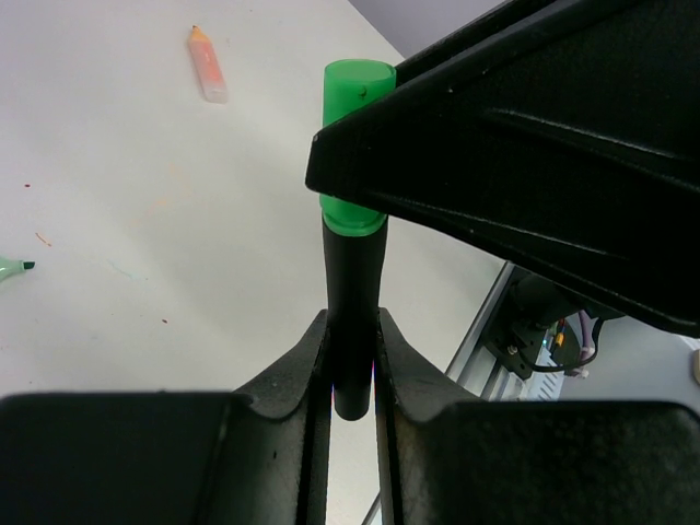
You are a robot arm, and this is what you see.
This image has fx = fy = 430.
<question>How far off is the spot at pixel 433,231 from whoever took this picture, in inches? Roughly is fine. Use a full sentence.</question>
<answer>The camera is separated from the spot at pixel 433,231 by 20 inches.</answer>
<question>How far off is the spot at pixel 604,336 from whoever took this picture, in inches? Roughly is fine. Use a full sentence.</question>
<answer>The camera is separated from the spot at pixel 604,336 by 24 inches.</answer>
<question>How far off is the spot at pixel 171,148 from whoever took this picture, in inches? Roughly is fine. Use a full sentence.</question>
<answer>The camera is separated from the spot at pixel 171,148 by 15 inches.</answer>
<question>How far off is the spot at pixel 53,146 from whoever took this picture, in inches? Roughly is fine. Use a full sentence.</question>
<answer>The camera is separated from the spot at pixel 53,146 by 13 inches.</answer>
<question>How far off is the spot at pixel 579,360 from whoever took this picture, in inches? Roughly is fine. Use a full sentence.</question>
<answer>The camera is separated from the spot at pixel 579,360 by 21 inches.</answer>
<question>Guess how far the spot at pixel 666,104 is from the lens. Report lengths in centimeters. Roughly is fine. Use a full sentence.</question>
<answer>The distance between the lens and the spot at pixel 666,104 is 7 centimeters.</answer>
